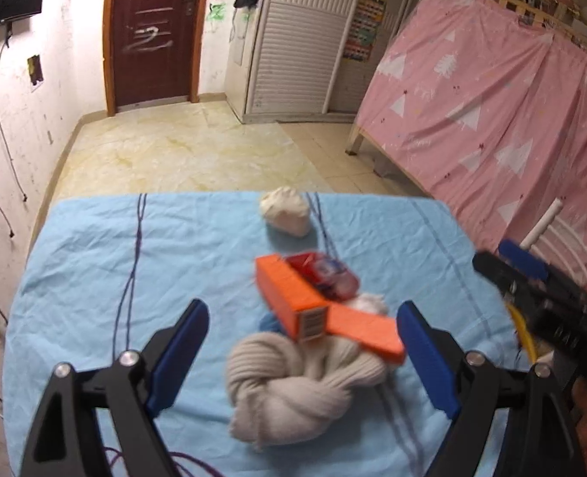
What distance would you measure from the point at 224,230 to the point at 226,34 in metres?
2.415

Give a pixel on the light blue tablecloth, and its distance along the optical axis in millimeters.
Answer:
(126, 267), 215 millimeters

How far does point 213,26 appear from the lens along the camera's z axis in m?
1.682

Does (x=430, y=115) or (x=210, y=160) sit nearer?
(x=430, y=115)

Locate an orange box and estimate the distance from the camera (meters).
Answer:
(291, 299), 0.164 meters

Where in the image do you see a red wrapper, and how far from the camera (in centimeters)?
(325,274), 20.6 centimeters

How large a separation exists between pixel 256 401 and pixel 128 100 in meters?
2.680

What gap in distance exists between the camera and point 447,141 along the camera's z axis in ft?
4.090

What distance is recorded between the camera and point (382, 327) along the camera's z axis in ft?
0.539

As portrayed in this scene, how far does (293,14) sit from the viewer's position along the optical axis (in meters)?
1.409

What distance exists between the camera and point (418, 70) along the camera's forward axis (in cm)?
126.3

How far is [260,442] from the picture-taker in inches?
4.94

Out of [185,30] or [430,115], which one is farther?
[185,30]

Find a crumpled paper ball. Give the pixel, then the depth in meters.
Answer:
(284, 215), 0.255 meters

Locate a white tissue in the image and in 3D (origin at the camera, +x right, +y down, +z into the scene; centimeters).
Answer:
[371, 304], at (6.6, 5.6, 21.6)

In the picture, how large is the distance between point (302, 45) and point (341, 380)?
85.20 inches

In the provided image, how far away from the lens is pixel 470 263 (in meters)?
0.313

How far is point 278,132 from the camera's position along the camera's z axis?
79.11 inches

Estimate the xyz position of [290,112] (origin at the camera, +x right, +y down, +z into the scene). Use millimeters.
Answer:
(-30, -1081, 2110)

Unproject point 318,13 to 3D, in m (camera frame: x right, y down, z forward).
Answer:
(0.171, -1.687, 1.450)

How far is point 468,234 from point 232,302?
1390 mm

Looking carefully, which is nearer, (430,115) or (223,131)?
(430,115)
